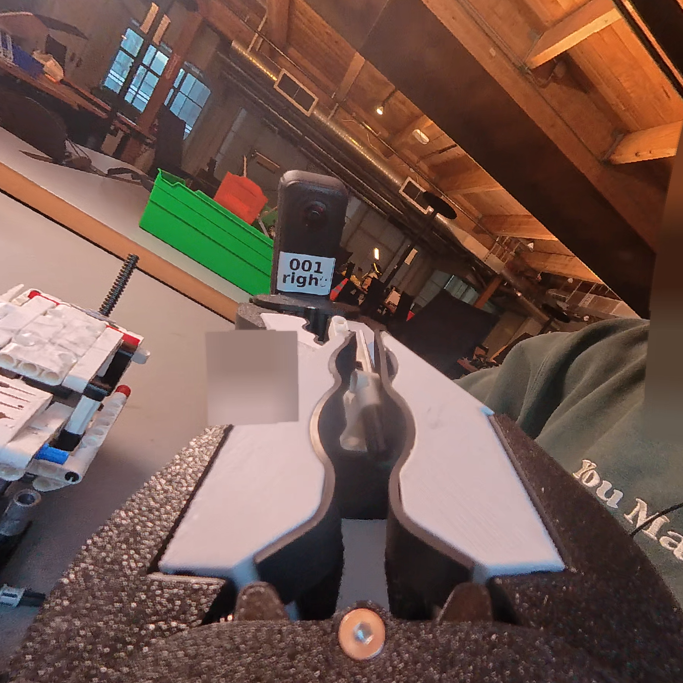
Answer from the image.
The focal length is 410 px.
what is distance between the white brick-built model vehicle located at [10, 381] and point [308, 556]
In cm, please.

15.8

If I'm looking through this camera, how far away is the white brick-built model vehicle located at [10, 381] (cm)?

16.6

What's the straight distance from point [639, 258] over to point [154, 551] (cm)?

547.1

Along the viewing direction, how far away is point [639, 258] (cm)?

431.1

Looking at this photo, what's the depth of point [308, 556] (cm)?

6.6

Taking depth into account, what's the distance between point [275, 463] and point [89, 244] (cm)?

66.4

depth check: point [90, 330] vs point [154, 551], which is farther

point [90, 330]

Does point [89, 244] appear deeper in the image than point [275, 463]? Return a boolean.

true

